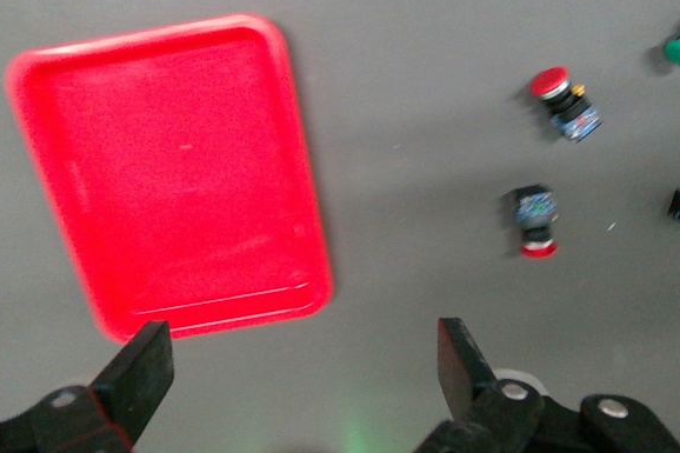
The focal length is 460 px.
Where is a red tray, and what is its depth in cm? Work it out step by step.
Location: (162, 133)
Endpoints: (140, 32), (197, 333)
Size in the image = sqrt((197 - 140)^2 + (333 - 32)^2) = 306 px
True size ≈ 33.3 cm
Distance = focal length * true size / size in the image = 460 * 33.3 / 306 = 50.1 cm
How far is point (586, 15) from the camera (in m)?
0.460
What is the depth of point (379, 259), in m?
0.531
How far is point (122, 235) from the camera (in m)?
0.505
